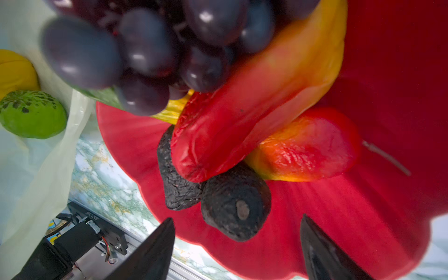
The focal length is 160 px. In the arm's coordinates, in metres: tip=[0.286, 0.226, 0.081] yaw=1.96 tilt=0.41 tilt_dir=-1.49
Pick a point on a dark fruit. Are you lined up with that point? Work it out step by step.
Dark fruit: at (233, 193)
Spot straight below the gripper: (234, 224)
Error right in the picture ~ -0.001 m
Error up in the picture ~ 0.020 m
Picture right, in the arm's axes = (cos(yaw), sin(yaw)) = (cos(1.96), sin(1.96)) = (-0.379, 0.925)
Picture up, in the arm's axes = (-sin(yaw), cos(yaw)) = (-0.925, -0.379)
Move = error right * picture right + error up * picture up = -0.001 * (-0.379, 0.925) + 0.020 * (-0.925, -0.379) = (-0.018, -0.009) m
Target = tip + move = (0.286, 0.226) + (-0.018, -0.009) = (0.268, 0.217) m
Length of the move = sqrt((-0.018)**2 + (-0.009)**2) = 0.02012 m
Lined up (within 0.02 m)? 0.02012 >= 0.02, so no
